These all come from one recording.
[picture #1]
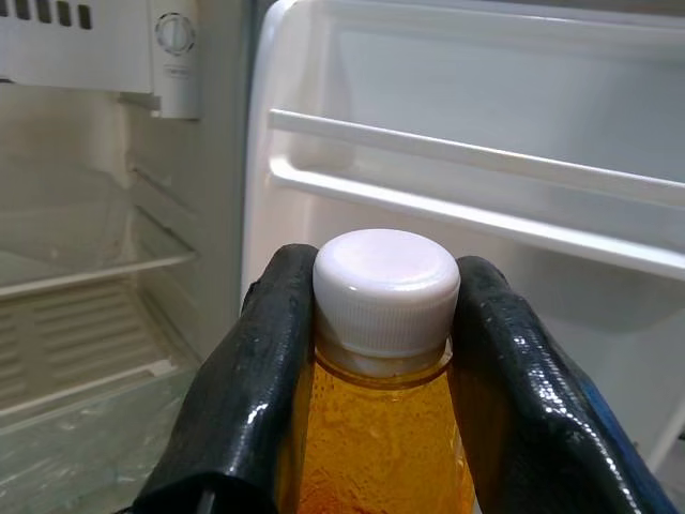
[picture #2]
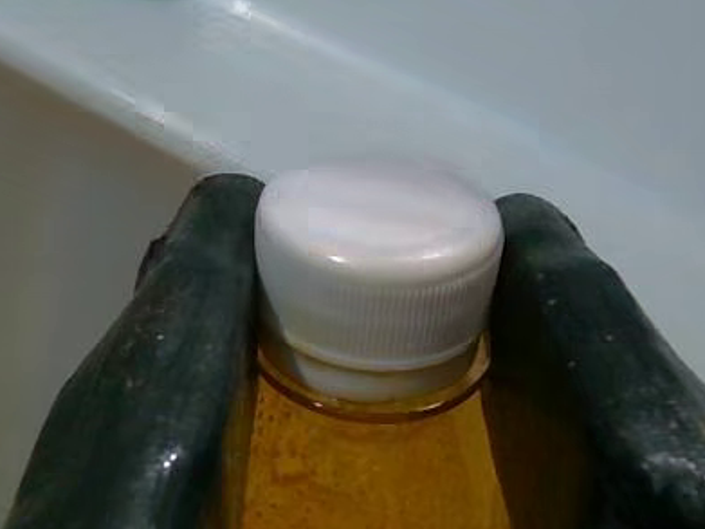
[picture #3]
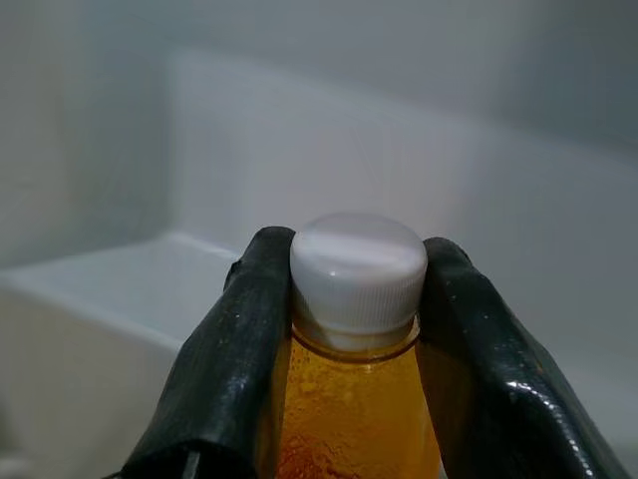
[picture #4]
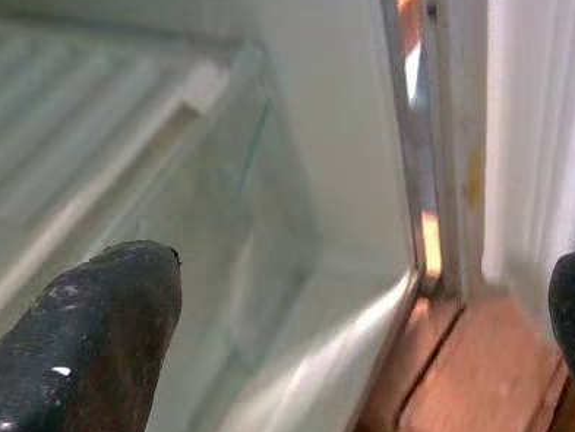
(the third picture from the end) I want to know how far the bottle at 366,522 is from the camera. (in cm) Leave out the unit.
9.0
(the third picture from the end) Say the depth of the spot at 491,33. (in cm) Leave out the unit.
16.1
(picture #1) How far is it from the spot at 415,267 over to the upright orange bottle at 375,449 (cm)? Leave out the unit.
3.8
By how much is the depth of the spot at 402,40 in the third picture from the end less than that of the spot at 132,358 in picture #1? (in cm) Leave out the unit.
44.9
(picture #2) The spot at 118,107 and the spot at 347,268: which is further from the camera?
spot at 118,107
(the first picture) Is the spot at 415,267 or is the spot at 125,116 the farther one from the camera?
spot at 125,116
